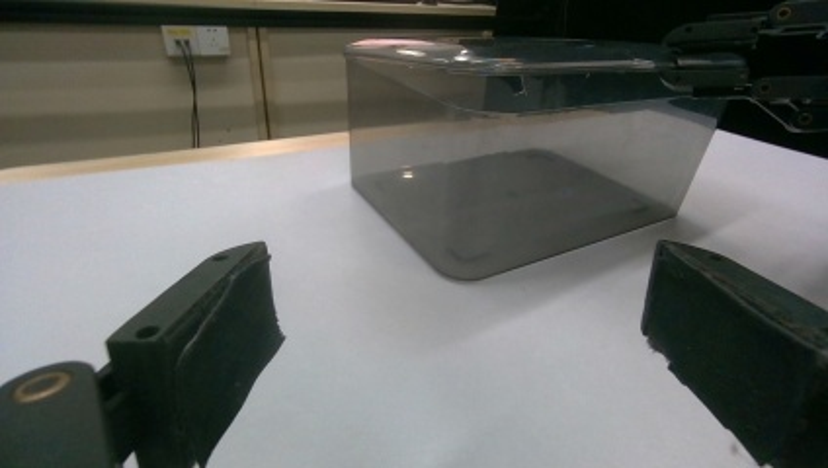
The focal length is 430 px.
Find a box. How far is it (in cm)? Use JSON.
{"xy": [530, 141], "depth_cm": 20.9}
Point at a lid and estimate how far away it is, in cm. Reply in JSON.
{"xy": [479, 55], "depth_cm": 18.9}
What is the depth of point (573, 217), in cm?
25.8
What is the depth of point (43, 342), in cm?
18.8
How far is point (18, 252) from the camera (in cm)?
24.1
